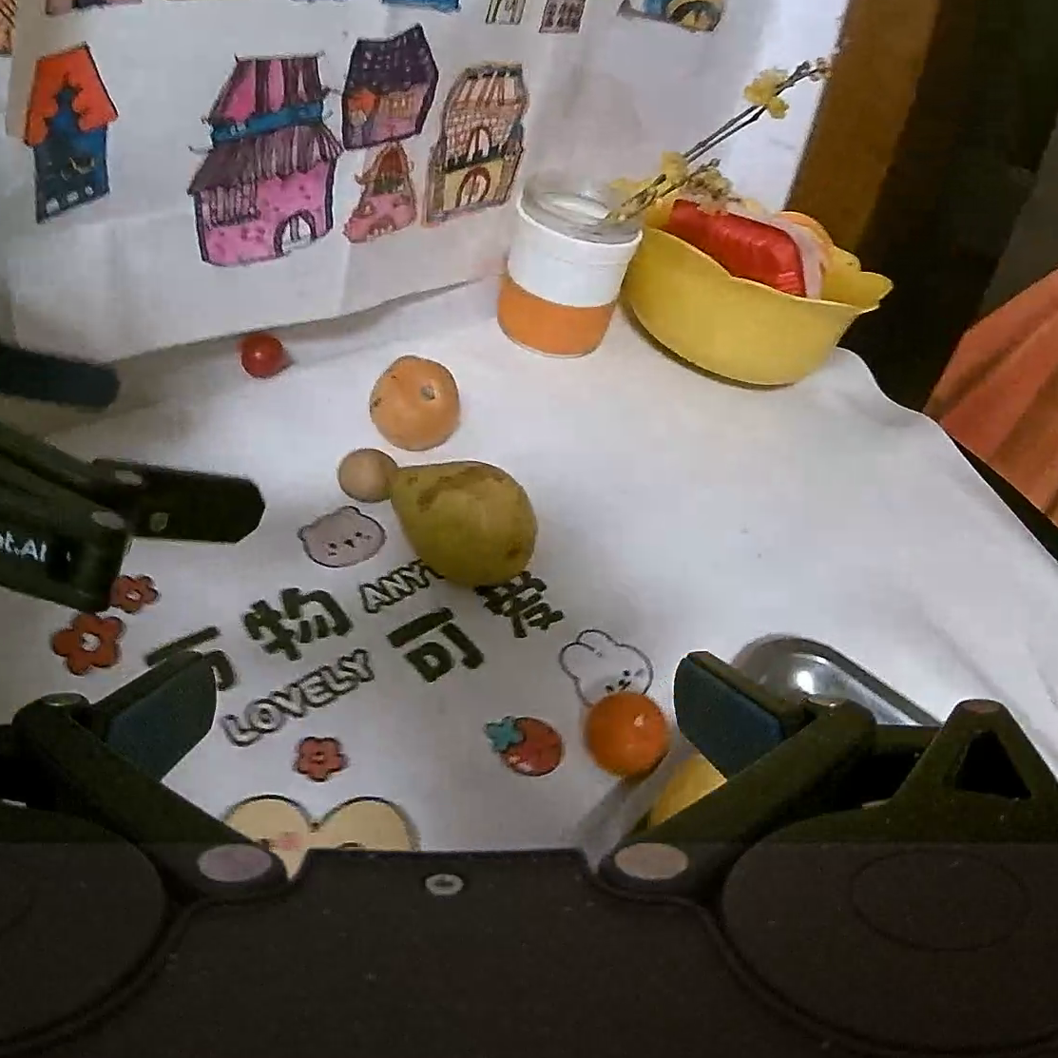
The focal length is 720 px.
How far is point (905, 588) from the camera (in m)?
0.356
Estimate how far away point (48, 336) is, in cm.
29.8
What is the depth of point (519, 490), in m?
0.294
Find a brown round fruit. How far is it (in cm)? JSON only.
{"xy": [413, 404], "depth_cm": 35.5}
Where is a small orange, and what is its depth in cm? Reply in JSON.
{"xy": [624, 726], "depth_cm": 24.8}
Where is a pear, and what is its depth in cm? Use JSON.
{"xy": [465, 515], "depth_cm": 28.5}
